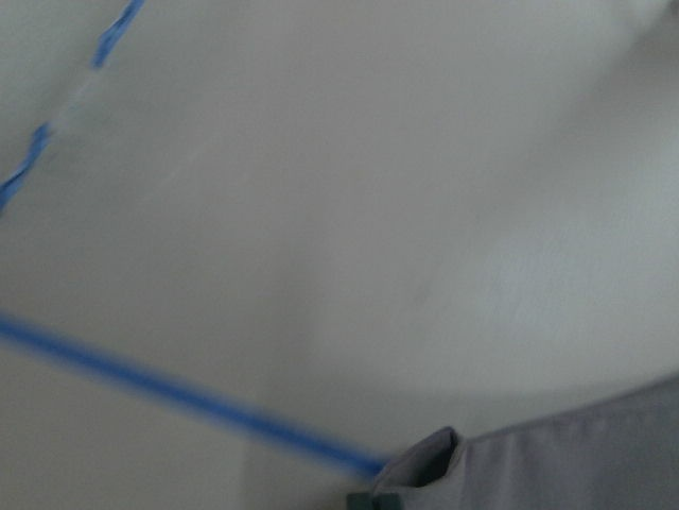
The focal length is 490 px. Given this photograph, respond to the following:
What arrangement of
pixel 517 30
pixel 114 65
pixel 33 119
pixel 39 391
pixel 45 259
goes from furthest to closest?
pixel 517 30, pixel 114 65, pixel 33 119, pixel 45 259, pixel 39 391

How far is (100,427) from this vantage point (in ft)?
0.730

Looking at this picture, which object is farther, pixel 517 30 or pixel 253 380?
pixel 517 30

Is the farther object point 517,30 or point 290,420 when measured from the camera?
point 517,30

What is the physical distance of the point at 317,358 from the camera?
251 millimetres

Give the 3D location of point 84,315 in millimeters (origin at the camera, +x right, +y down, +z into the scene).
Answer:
(-123, 28, 238)

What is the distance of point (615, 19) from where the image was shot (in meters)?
0.380

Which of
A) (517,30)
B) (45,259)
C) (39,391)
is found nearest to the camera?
(39,391)

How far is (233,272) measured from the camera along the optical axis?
25.9 centimetres

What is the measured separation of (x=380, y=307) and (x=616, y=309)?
0.475ft

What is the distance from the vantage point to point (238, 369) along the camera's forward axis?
24.2cm

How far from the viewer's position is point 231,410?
0.235m

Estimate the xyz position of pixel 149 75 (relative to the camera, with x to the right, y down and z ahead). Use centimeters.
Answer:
(-11.2, -10.7, 29.0)

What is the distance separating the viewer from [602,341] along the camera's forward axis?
0.929 ft

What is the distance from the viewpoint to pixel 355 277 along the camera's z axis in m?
0.270

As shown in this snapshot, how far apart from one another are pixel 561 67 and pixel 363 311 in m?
0.238

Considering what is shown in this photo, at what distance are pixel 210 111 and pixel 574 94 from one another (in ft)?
0.816

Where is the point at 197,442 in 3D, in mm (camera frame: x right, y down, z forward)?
(-66, 85, 228)

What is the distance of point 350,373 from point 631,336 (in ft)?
0.557

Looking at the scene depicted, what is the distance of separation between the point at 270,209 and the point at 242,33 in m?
0.124

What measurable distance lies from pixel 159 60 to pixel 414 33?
0.169 meters

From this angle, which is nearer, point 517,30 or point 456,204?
point 456,204

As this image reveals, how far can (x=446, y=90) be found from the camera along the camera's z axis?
1.071 ft
